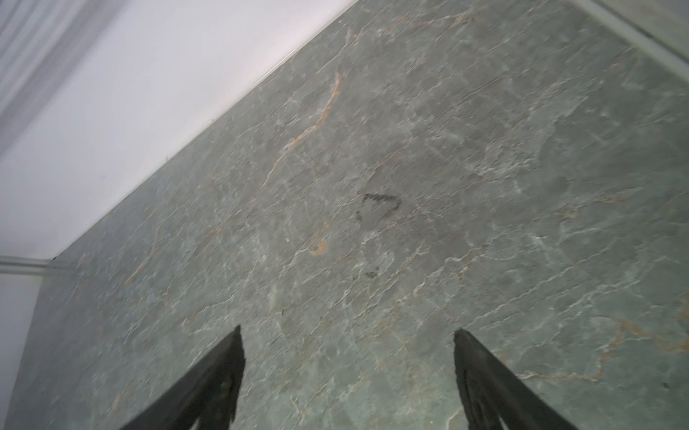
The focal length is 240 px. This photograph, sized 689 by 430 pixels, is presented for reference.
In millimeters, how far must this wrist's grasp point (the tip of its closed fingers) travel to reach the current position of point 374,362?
137

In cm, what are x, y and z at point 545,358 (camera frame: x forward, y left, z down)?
(16.1, -13.1, 9.5)

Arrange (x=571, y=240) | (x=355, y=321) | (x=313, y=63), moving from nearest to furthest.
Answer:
(x=571, y=240)
(x=355, y=321)
(x=313, y=63)

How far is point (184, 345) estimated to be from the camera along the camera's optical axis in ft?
1.034

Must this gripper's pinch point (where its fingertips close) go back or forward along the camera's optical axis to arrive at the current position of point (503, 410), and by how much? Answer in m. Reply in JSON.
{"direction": "back", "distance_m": 0.032}

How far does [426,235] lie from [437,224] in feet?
0.046

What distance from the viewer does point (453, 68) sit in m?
0.254

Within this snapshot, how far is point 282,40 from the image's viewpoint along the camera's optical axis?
0.399 metres

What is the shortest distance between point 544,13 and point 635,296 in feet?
0.775

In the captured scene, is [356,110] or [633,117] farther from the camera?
[356,110]

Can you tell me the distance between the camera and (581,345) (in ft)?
0.509

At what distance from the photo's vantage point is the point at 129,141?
1.525ft

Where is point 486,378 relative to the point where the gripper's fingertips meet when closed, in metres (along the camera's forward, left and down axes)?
(-0.026, -0.040, -0.005)

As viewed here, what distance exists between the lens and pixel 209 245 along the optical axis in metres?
0.351

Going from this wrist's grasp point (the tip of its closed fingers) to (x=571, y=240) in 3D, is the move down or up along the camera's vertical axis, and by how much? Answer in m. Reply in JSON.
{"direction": "up", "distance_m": 0.028}

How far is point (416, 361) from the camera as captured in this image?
7.61 inches

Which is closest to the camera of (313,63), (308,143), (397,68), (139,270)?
(397,68)

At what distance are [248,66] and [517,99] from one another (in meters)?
0.404

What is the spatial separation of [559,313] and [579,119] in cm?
14.1

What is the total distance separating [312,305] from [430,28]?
1.054 ft

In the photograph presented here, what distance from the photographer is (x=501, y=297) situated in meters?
0.181

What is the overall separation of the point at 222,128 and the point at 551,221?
1.540ft

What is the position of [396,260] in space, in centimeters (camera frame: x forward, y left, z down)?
(22.3, -4.4, 4.6)

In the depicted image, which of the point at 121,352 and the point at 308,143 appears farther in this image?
the point at 121,352

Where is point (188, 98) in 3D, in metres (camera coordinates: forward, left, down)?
(0.431, 0.286, -0.182)

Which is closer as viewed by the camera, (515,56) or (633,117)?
(633,117)

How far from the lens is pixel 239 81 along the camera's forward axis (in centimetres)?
42.7
